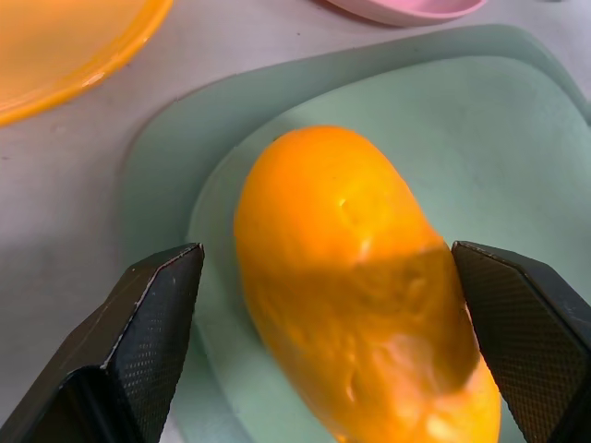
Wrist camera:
Is the gap between the camera and the spot at pixel (x=358, y=203) smaller than 4 cm? Answer: no
From this vantage point, how far off is the spot at pixel (x=3, y=122)? Answer: 10.7 cm
Which one is more in the foreground, the spot at pixel (x=439, y=160) or the spot at pixel (x=70, y=191)? Answer: the spot at pixel (x=70, y=191)
Please tell me the depth of the spot at pixel (x=208, y=211) as seen from the camera. Answer: 12.0 cm
